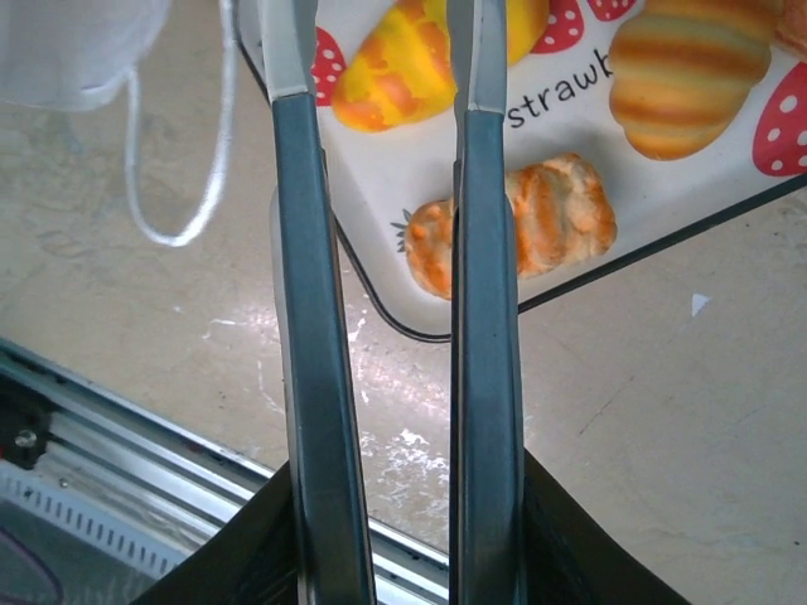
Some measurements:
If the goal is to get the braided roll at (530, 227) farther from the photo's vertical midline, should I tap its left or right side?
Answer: left
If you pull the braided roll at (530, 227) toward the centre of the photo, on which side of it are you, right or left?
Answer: left
